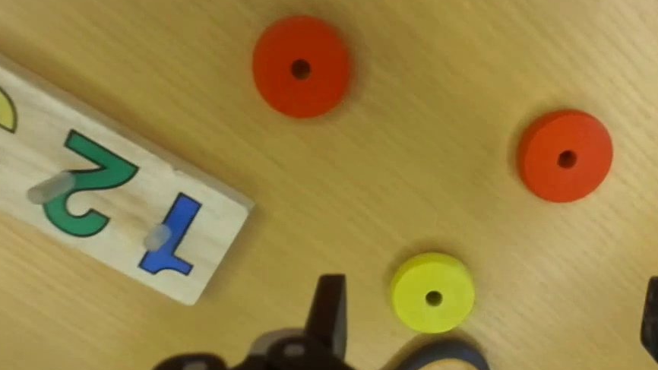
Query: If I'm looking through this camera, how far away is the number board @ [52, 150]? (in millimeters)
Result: 230 mm
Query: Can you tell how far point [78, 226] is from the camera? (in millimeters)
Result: 239 mm
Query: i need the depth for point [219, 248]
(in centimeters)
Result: 23.6 cm
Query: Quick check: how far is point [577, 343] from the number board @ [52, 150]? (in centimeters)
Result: 23.8 cm
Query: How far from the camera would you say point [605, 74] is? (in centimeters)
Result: 21.0 cm
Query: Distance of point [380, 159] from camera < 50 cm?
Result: yes
